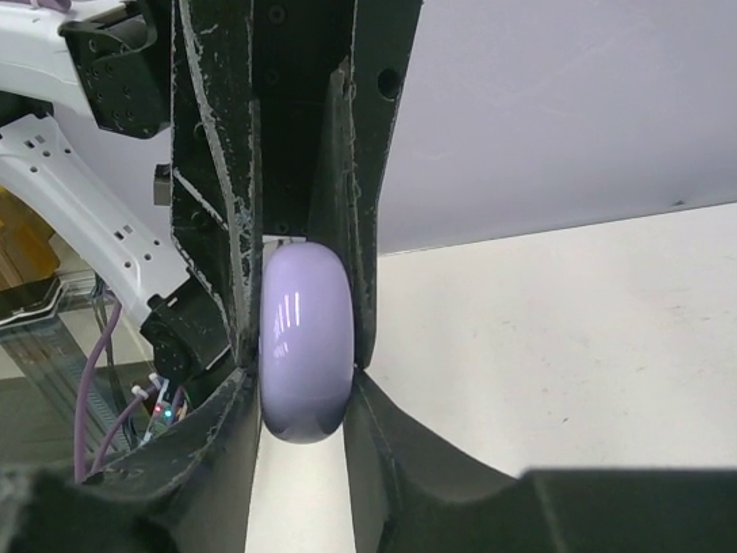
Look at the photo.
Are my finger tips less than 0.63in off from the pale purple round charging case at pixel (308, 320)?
no

